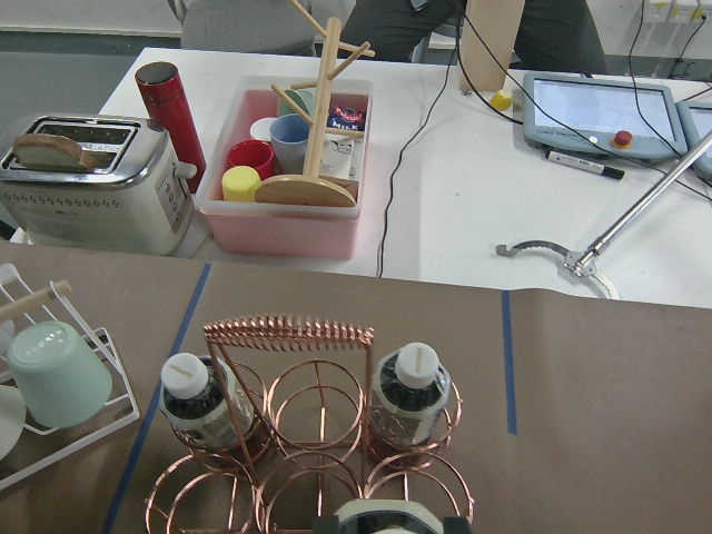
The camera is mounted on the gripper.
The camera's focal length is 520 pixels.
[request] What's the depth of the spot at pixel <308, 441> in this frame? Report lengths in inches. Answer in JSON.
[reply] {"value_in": 22.0}
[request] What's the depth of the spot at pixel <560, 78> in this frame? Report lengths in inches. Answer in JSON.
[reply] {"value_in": 42.8}
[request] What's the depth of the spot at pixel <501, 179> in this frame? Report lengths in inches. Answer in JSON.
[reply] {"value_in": 37.4}
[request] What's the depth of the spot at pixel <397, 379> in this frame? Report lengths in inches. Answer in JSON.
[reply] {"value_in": 15.7}
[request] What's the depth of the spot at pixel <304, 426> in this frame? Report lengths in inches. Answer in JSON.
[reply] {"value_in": 22.4}
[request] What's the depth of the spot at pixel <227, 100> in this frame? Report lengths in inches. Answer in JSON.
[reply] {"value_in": 42.7}
